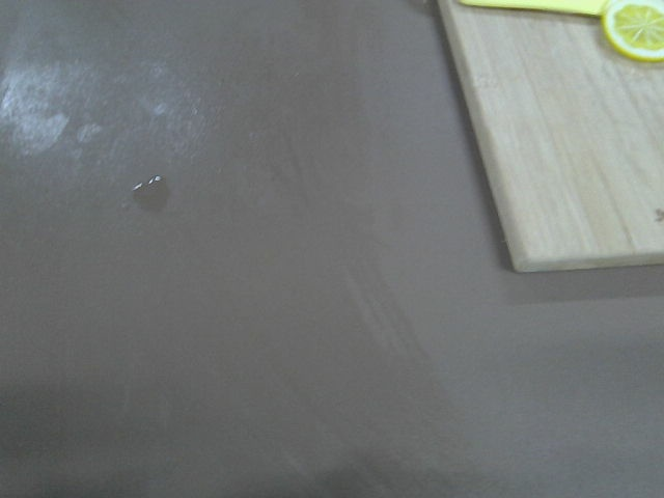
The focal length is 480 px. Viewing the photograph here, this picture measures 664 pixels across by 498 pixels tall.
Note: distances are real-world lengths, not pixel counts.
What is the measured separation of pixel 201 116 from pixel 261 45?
0.087 m

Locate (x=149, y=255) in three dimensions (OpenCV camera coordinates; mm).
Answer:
(-109, 5, 286)

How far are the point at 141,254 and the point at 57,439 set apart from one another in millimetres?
106

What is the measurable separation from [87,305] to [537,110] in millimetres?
311

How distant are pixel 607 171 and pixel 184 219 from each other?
0.268 m

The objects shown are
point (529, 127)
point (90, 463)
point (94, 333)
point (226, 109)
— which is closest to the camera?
point (90, 463)

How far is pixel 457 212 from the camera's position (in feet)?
1.001

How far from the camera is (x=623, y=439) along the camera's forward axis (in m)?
0.239

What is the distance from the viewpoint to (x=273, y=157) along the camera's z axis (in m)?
0.325

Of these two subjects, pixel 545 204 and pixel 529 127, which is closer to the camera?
pixel 545 204

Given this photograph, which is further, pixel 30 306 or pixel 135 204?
pixel 135 204

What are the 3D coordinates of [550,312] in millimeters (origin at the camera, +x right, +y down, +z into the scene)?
(123, 37, 272)

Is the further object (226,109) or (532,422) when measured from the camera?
(226,109)

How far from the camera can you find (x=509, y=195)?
0.961 feet

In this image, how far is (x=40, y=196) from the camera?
30.6cm

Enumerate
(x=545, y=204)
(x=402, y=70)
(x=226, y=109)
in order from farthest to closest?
(x=402, y=70) → (x=226, y=109) → (x=545, y=204)

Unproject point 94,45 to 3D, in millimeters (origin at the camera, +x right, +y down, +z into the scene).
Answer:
(-189, -161, 380)

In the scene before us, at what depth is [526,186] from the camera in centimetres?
29.6

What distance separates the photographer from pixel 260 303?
0.891ft

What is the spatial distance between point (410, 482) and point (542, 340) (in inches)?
4.14

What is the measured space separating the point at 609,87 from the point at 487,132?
0.335ft

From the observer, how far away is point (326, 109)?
348 millimetres

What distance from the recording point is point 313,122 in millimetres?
342
